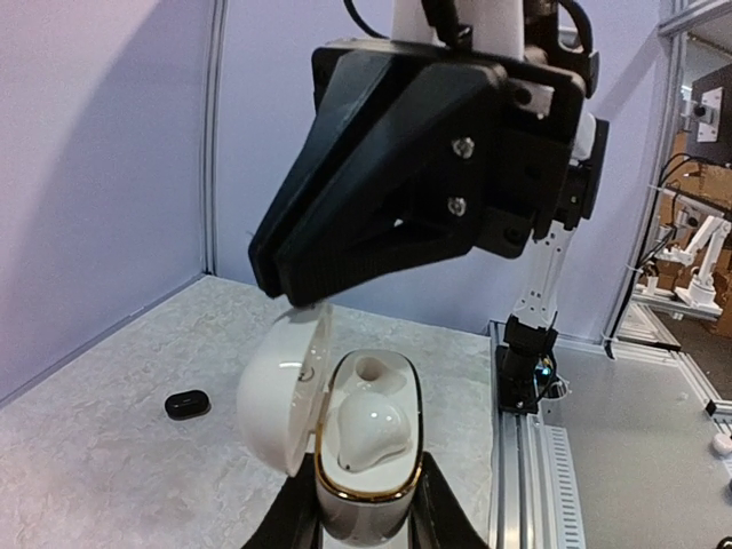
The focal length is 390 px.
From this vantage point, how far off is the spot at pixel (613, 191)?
Approximately 68.4 cm
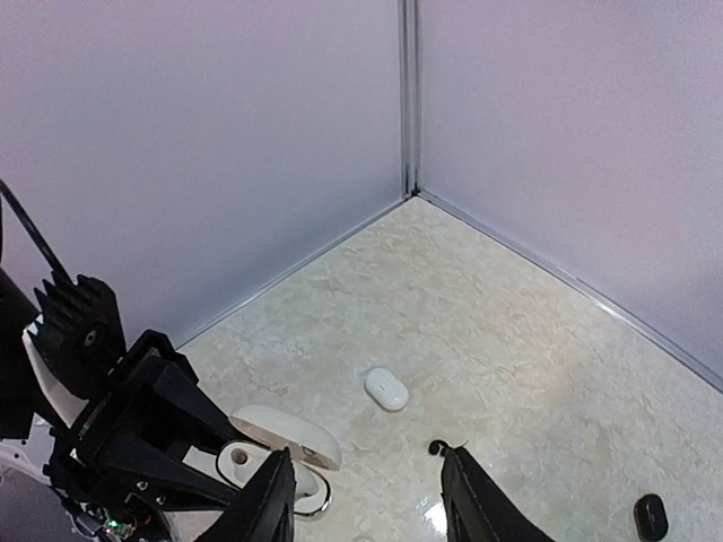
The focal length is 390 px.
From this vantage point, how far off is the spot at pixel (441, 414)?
Approximately 47.6 cm
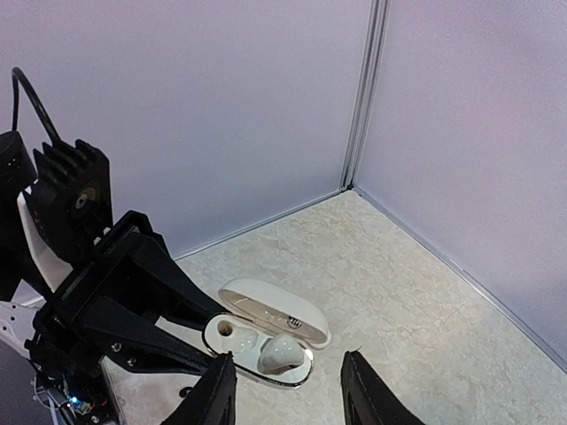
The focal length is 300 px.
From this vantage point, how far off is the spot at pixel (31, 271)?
Approximately 16.1 cm
